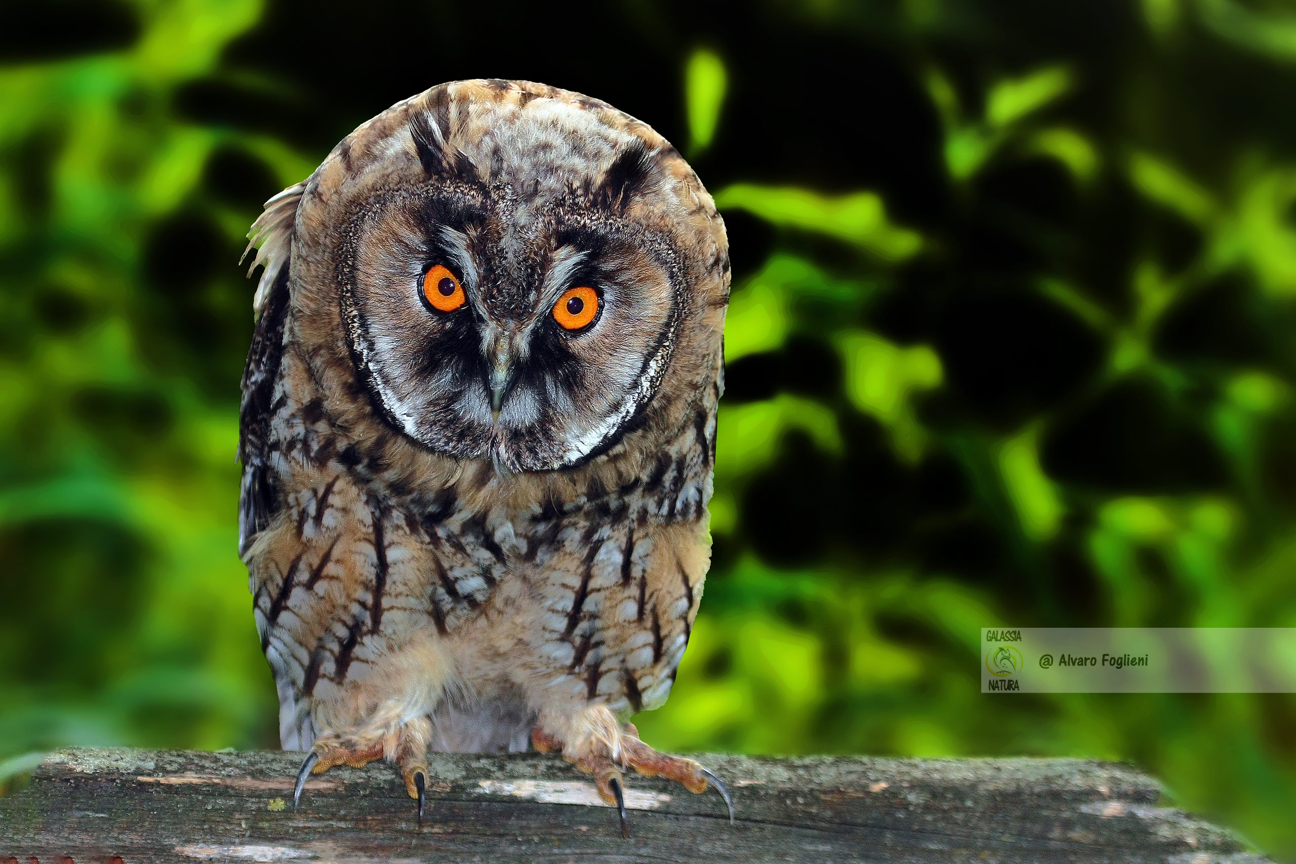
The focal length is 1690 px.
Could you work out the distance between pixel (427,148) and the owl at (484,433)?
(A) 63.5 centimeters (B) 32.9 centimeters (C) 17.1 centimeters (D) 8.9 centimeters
(D) 8.9 centimeters
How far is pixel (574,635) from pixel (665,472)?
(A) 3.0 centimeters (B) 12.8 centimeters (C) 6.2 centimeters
(C) 6.2 centimeters
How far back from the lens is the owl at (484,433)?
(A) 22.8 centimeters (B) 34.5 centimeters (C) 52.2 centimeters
(C) 52.2 centimeters
